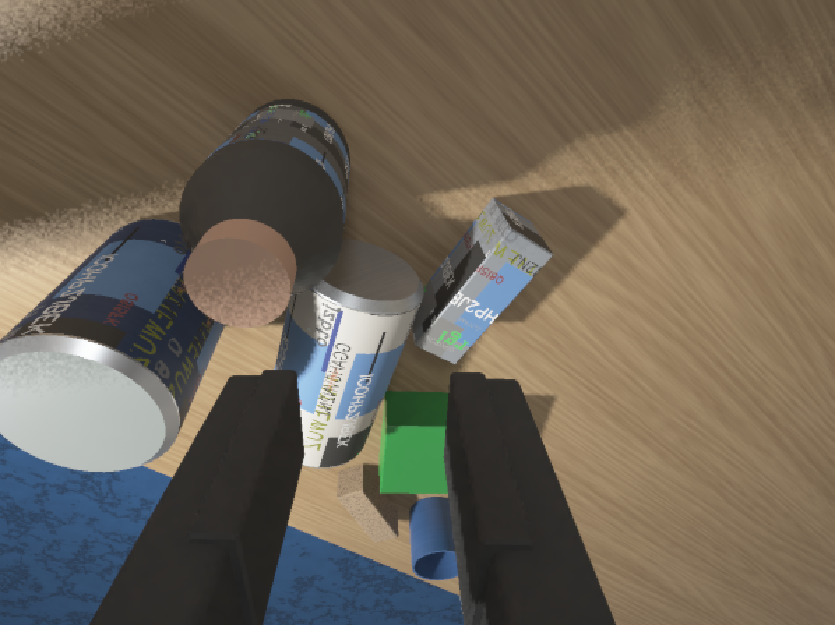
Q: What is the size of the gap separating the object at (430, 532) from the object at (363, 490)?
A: 1.0 centimetres
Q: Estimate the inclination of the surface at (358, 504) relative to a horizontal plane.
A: 0 degrees
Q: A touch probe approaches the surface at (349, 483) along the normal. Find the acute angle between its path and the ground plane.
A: 0 degrees
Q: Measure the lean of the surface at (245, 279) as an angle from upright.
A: 90 degrees
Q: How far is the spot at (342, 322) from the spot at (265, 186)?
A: 8.4 centimetres
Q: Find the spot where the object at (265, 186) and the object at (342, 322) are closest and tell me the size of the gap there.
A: 0.8 centimetres
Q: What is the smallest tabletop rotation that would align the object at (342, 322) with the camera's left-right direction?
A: 72 degrees
